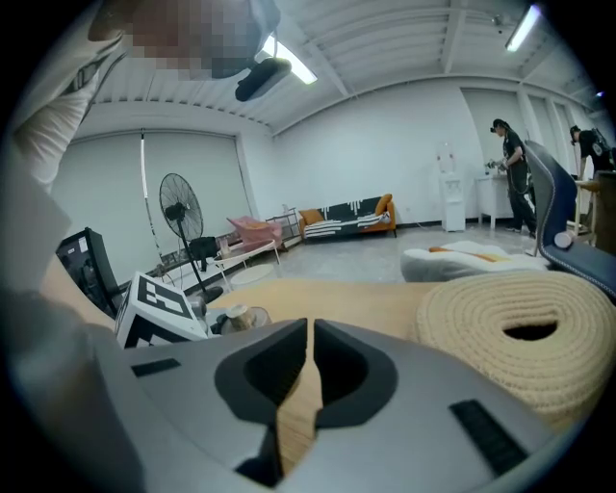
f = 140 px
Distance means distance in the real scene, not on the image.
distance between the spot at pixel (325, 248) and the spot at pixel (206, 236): 1.99 m
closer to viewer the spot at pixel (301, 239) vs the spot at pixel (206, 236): the spot at pixel (206, 236)
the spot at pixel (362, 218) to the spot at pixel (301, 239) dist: 1.49 m
